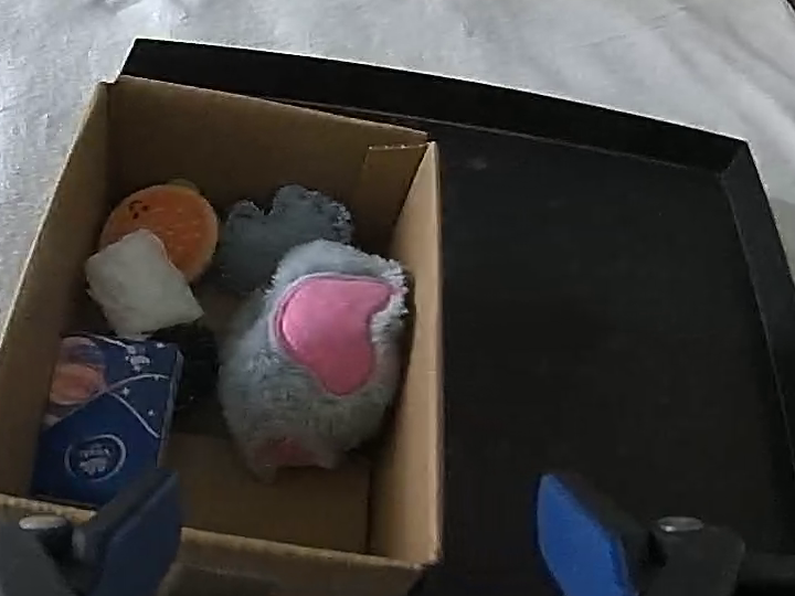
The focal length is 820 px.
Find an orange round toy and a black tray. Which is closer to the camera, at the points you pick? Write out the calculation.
Orange round toy: at (163, 222), depth ≈ 35.4 cm
Black tray: at (605, 327), depth ≈ 42.6 cm
Comparison: 35.4 < 42.6
Answer: orange round toy
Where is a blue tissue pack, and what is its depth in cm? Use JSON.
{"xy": [108, 426], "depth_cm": 29.7}
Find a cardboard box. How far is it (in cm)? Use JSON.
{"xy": [412, 393], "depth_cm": 29.6}
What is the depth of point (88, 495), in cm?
28.7
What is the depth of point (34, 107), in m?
0.452
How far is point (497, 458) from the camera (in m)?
0.371
